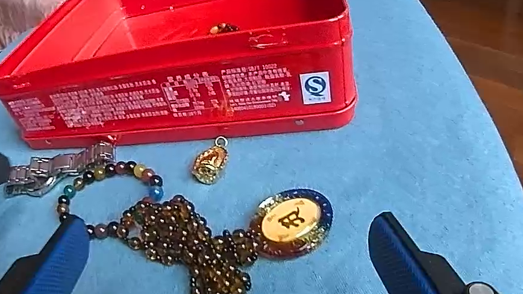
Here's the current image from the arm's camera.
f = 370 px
### Suppose the gold pendant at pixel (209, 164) was accidentally set down in the round medallion's spot. To return it, should it go left or right in this view?
left

### If you read the image row by row starting at the top edge, which of the round medallion or the gold pendant comes up first?
the gold pendant

### Going to the gold pendant after the round medallion, would the gripper head left or right?
left

